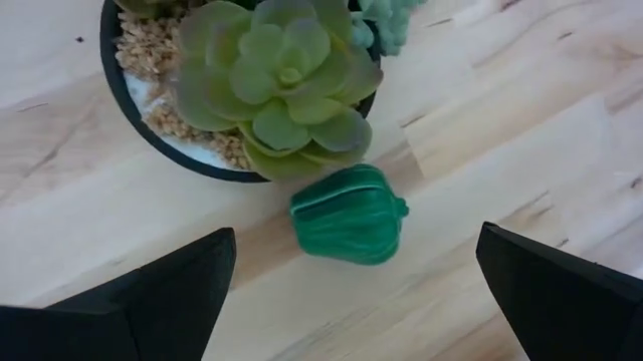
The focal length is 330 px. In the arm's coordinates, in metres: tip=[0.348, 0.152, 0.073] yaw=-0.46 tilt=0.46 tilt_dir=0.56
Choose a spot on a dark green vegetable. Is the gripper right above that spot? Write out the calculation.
Dark green vegetable: pixel (349, 213)
Going straight down, the gripper lands at: (322, 228)
Error right in the image ≈ 0.011 m
Error up in the image ≈ 0.008 m
Image right, in the arm's axes = (cos(yaw), sin(yaw)) = (cos(-0.46), sin(-0.46)) = (0.896, -0.444)
Image up, in the arm's axes = (-sin(yaw), cos(yaw)) = (0.444, 0.896)
Move = error right × image right + error up × image up = 0.011 × (0.896, -0.444) + 0.008 × (0.444, 0.896) = (0.013, 0.002) m
New position = tip + move = (0.348, 0.152) + (0.013, 0.002) = (0.361, 0.154) m
Length of the move = √(0.013² + 0.002²) = 0.013 m
Lined up (within 0.02 m)? 0.013 < 0.02, so yes
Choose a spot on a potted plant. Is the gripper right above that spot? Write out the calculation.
Potted plant: pixel (272, 91)
Going straight down, the gripper lands at: (322, 228)
Error right in the image ≈ -0.028 m
Error up in the image ≈ 0.048 m
Image right, in the arm's axes = (cos(yaw), sin(yaw)) = (cos(-0.46), sin(-0.46)) = (0.896, -0.444)
Image up, in the arm's axes = (-sin(yaw), cos(yaw)) = (0.444, 0.896)
Move = error right × image right + error up × image up = -0.028 × (0.896, -0.444) + 0.048 × (0.444, 0.896) = (-0.004, 0.055) m
New position = tip + move = (0.348, 0.152) + (-0.004, 0.055) = (0.344, 0.207) m
Length of the move = √((-0.004)² + 0.055²) = 0.055 m
Lined up (within 0.02 m)? 0.055 ≥ 0.02, so no
